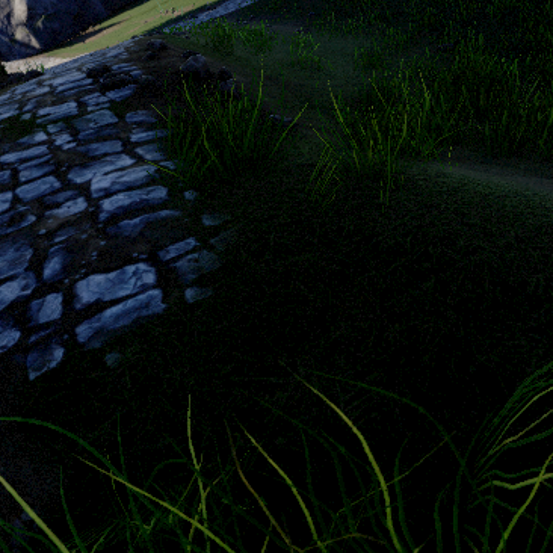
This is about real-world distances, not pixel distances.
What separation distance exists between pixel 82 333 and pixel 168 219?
0.74 meters

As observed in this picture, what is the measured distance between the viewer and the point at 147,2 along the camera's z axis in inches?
1333

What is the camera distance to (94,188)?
2710mm

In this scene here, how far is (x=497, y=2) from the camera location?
984 cm

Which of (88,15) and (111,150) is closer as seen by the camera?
(111,150)

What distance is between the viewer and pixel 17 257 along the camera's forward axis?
2.25m

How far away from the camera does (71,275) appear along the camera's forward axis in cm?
208

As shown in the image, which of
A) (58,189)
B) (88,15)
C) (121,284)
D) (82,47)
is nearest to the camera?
(121,284)

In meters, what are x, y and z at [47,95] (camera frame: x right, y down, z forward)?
(-2.22, -1.75, 4.33)

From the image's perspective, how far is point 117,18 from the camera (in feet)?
107

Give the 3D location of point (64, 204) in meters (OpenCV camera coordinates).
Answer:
(-1.21, -0.41, 2.62)

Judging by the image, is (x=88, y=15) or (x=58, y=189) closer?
(x=58, y=189)

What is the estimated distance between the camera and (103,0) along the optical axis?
123 feet

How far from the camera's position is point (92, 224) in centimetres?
236

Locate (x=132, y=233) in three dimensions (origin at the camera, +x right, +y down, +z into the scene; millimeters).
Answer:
(-701, -214, 2257)

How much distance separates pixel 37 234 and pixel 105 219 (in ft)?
1.21

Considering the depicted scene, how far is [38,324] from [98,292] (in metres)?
0.26

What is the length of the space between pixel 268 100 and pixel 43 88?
233 cm

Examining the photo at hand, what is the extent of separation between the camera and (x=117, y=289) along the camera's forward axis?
1.97 m

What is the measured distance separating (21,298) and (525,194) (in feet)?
8.55

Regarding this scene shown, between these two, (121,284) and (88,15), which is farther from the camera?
(88,15)

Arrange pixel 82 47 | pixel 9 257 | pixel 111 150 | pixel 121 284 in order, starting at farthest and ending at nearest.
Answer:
1. pixel 82 47
2. pixel 111 150
3. pixel 9 257
4. pixel 121 284

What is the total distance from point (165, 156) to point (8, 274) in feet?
4.21
